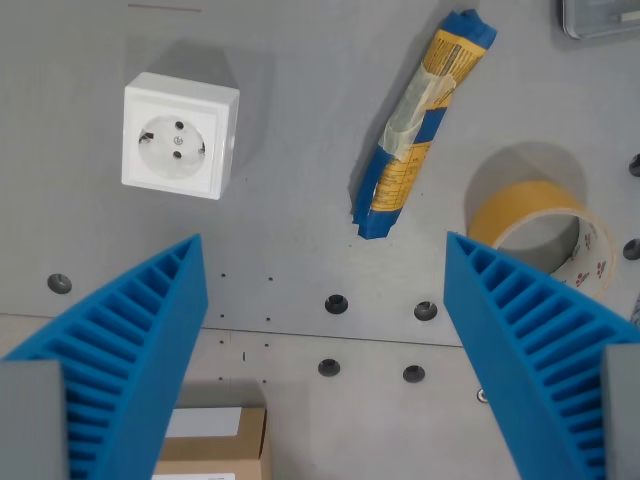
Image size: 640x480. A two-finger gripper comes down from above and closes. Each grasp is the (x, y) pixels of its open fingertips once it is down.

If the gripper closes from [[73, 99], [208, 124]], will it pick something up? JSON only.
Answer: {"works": false, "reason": "finger_hits_object"}

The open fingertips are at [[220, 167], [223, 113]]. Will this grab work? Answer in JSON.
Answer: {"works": false, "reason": "too_narrow"}

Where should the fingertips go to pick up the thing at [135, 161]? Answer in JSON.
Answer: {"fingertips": [[116, 122], [247, 144]]}

